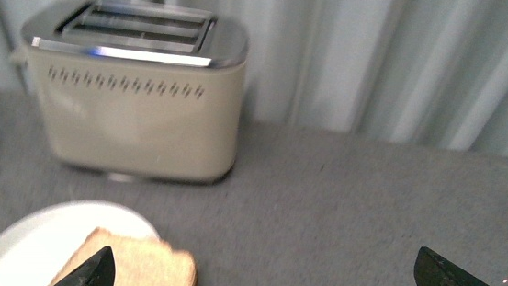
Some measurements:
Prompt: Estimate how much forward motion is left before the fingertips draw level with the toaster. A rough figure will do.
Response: 309 mm

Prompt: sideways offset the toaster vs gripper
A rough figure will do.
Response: left 104 mm

